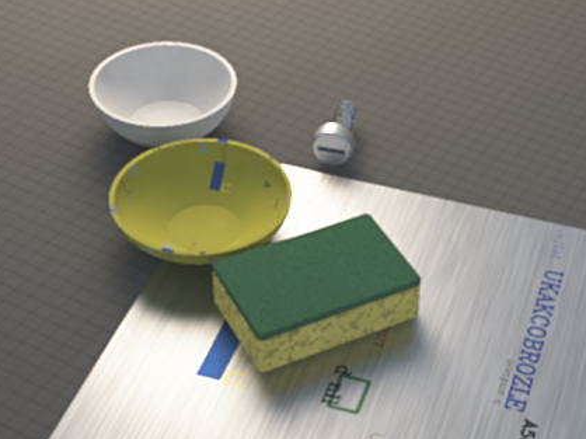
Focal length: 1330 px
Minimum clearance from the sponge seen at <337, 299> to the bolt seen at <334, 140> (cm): 9
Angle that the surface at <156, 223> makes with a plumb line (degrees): 63
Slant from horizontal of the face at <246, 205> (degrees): 28
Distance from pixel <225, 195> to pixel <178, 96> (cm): 13
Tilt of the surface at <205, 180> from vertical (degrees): 57
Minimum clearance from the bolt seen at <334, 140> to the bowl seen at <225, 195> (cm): 5
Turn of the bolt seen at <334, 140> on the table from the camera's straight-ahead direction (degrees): 16
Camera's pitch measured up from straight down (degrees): 49
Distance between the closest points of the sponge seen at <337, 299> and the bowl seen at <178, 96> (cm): 14
